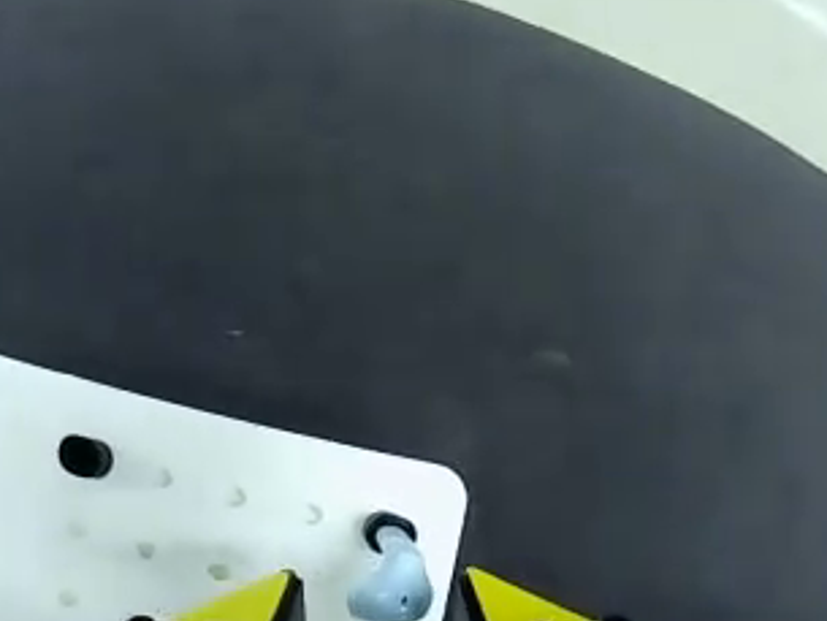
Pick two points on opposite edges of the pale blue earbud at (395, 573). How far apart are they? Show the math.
True size: about 1.4 cm
Edges: (366, 566), (429, 582)
Size in pixels = sqrt((429 - 366)^2 + (582 - 566)^2) = 65 px
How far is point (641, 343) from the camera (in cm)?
17.9
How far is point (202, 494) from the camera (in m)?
0.14
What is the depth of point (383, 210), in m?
0.17
